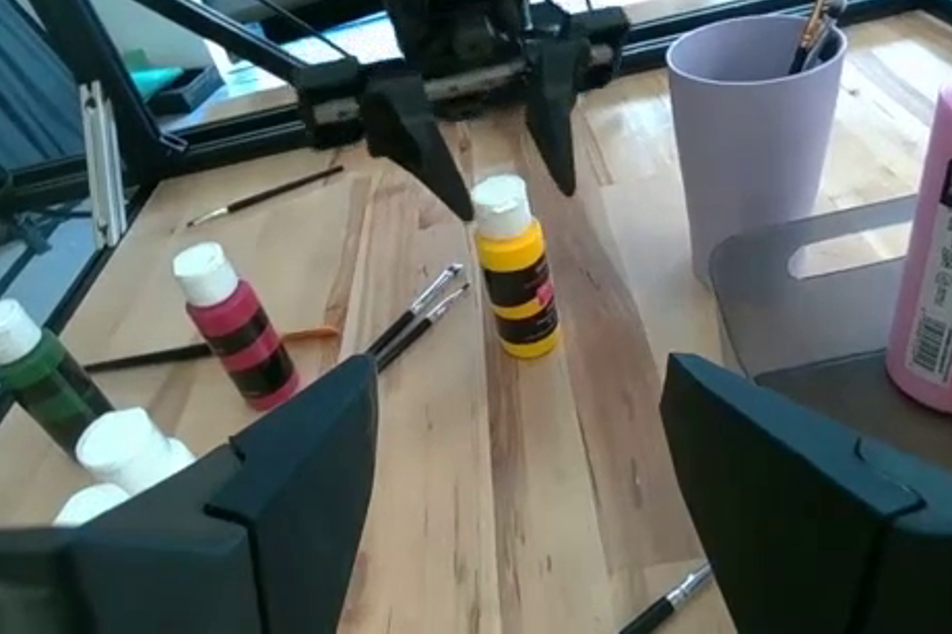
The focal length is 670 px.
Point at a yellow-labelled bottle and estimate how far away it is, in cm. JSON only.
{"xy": [511, 240], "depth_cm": 31.7}
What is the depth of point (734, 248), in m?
0.274
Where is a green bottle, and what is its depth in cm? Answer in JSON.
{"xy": [34, 368], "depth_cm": 33.5}
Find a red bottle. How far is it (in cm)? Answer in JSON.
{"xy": [228, 312], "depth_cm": 33.4}
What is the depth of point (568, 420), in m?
0.322
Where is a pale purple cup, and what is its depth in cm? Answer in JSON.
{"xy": [754, 114], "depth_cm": 28.4}
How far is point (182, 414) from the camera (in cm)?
38.6
